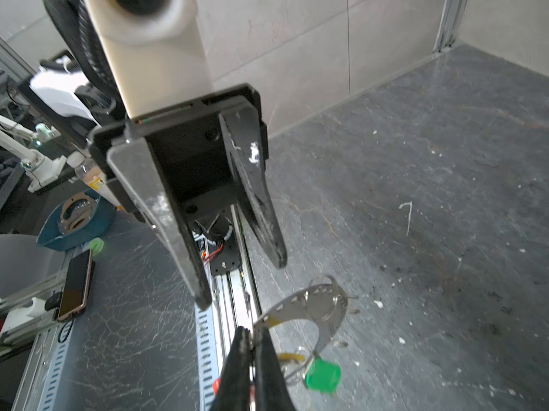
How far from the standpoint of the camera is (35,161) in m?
0.93

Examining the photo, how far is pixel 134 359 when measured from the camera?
1.435 feet

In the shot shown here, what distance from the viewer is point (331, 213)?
49.8 centimetres

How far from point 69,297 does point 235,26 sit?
0.75 m

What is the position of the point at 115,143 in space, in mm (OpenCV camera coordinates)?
(-90, -33, 122)

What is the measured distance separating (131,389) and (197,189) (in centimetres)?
47.2

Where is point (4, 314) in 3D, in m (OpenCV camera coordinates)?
(-0.767, 0.292, 0.585)

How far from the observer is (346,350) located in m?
0.36

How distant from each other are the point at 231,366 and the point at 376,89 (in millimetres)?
757

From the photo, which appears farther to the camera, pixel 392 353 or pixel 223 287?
pixel 223 287

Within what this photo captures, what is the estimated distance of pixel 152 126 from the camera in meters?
0.12

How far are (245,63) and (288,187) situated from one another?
335mm

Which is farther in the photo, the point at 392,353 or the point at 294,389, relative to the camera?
the point at 392,353

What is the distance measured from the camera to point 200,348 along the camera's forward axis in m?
0.42

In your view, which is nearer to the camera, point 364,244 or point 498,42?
point 364,244

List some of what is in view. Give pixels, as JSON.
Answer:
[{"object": "green-headed key", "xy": [322, 375]}, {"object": "band", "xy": [313, 306]}]

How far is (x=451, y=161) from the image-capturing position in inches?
19.23

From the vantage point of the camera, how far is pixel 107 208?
67.3 centimetres
